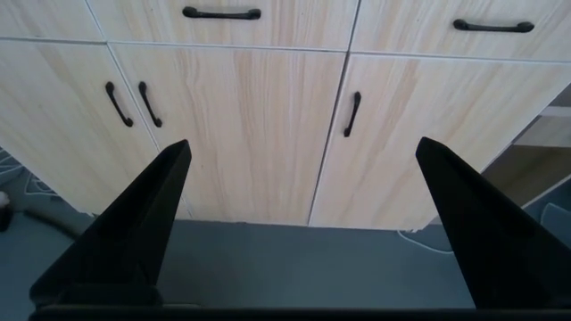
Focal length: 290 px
The camera's distance to the spot at pixel column 133, row 54 comes out to 56 cm.
Out of the spot at pixel column 114, row 71 and the spot at pixel column 500, row 131, the one further from the camera is the spot at pixel column 500, row 131.
The actual distance between the spot at pixel column 114, row 71 and the spot at pixel column 133, row 54 is close to 7 cm.
From the lens, the spot at pixel column 405, row 206 is about 103 cm away.
The camera's distance to the spot at pixel column 13, row 35 comes out to 52 cm.
The real-world distance between the spot at pixel column 405, row 206 and the spot at pixel column 500, row 131 is approximately 42 cm.
